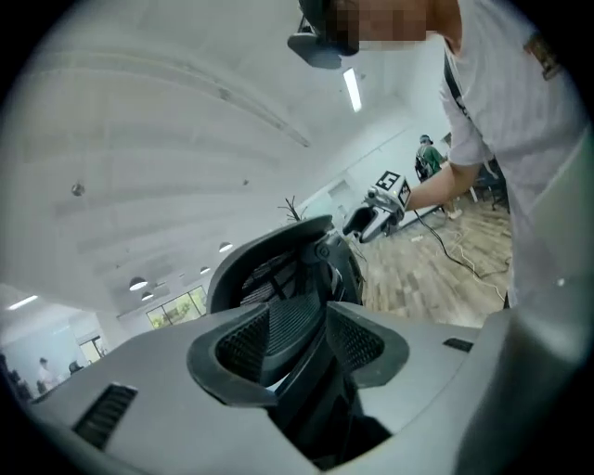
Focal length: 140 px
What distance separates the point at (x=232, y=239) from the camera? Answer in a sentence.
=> Along the camera's viewing axis, the point at (x=232, y=239) is 17.9ft out.
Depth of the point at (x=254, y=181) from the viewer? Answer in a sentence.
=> Along the camera's viewing axis, the point at (x=254, y=181) is 14.9ft out.
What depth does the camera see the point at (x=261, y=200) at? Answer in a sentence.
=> Along the camera's viewing axis, the point at (x=261, y=200) is 17.9ft out.
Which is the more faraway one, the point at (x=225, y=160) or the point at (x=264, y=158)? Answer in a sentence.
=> Between the point at (x=225, y=160) and the point at (x=264, y=158), the object deeper in the scene is the point at (x=264, y=158).
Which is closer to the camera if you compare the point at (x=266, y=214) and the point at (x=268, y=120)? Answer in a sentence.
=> Between the point at (x=266, y=214) and the point at (x=268, y=120), the lens is nearest to the point at (x=268, y=120).
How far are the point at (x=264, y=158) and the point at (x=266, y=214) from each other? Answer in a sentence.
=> Going straight from the point at (x=264, y=158) to the point at (x=266, y=214) covers 7.5ft.
